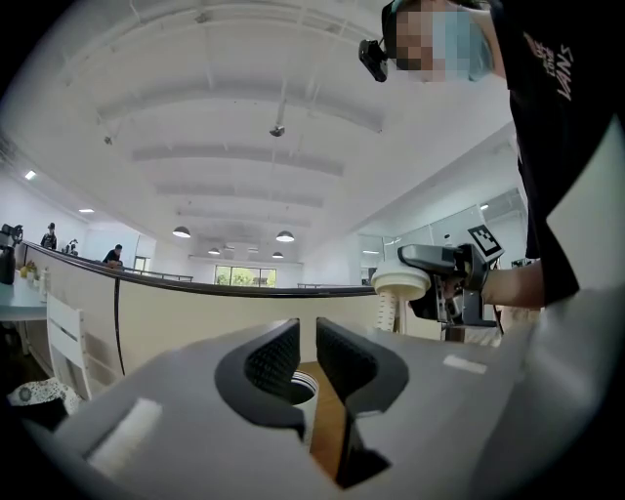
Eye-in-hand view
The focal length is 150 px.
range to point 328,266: 480.2 cm.
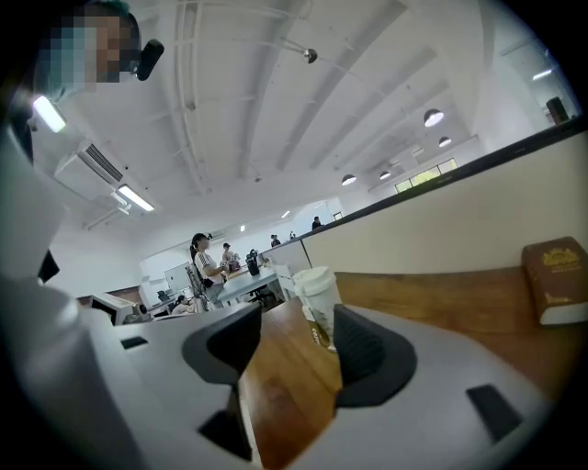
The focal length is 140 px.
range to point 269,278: 144.6 cm.
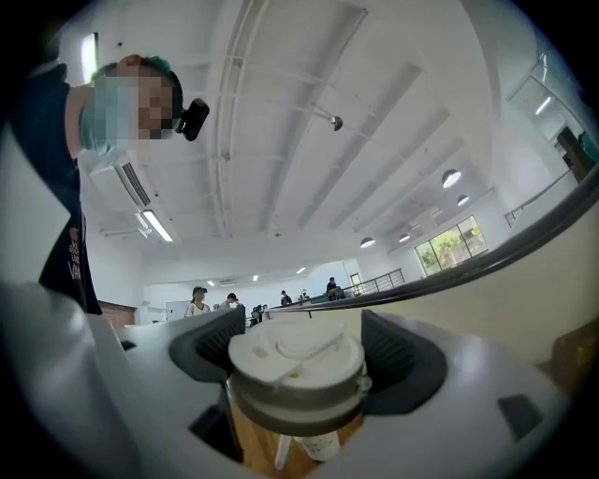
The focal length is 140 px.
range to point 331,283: 477.4 cm.
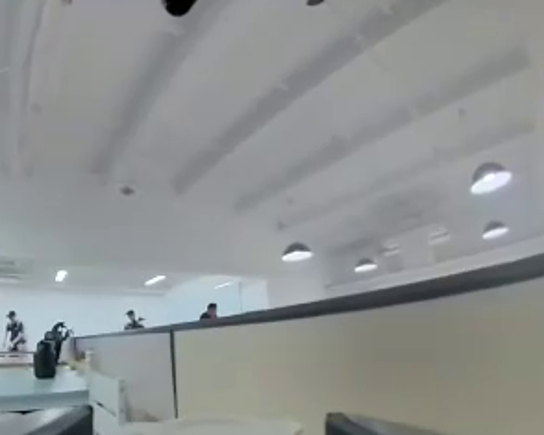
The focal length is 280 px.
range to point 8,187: 293.4 cm.
